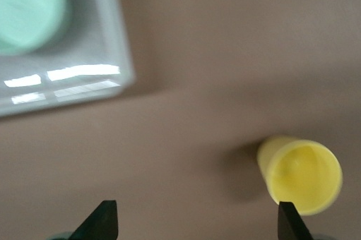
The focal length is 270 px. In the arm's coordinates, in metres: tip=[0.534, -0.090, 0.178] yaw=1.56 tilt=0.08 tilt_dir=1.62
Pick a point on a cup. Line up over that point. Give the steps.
Cup: at (301, 174)
Spot straight below the gripper: (195, 152)
Offset right in the picture ≈ 0.126 m
Offset up in the picture ≈ -0.026 m
Picture right, in the arm's axes = (cos(yaw), sin(yaw)) = (cos(1.56), sin(1.56)) = (0.011, 1.000)
Picture up, in the arm's axes = (-sin(yaw), cos(yaw)) = (-1.000, 0.011)
Move = offset right × picture right + offset up × picture up = 0.126 × (0.011, 1.000) + (-0.026) × (-1.000, 0.011) = (0.027, 0.126) m
Target = tip + move = (0.534, -0.090) + (0.027, 0.126) = (0.561, 0.036) m
Distance to move = √(0.027² + 0.126²) = 0.129 m
Lined up to begin with (within 0.02 m)? 0.129 ≥ 0.02, so no
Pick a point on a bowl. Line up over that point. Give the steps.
Bowl: at (18, 6)
Spot straight below the gripper: (195, 152)
Offset right in the picture ≈ -0.198 m
Offset up in the picture ≈ 0.177 m
Picture right, in the arm's axes = (cos(yaw), sin(yaw)) = (cos(1.56), sin(1.56)) = (0.011, 1.000)
Picture up, in the arm's axes = (-sin(yaw), cos(yaw)) = (-1.000, 0.011)
Move = offset right × picture right + offset up × picture up = -0.198 × (0.011, 1.000) + 0.177 × (-1.000, 0.011) = (-0.179, -0.196) m
Target = tip + move = (0.534, -0.090) + (-0.179, -0.196) = (0.355, -0.286) m
Distance to move = √((-0.179)² + (-0.196)²) = 0.265 m
Lined up to begin with (within 0.02 m)? 0.265 ≥ 0.02, so no
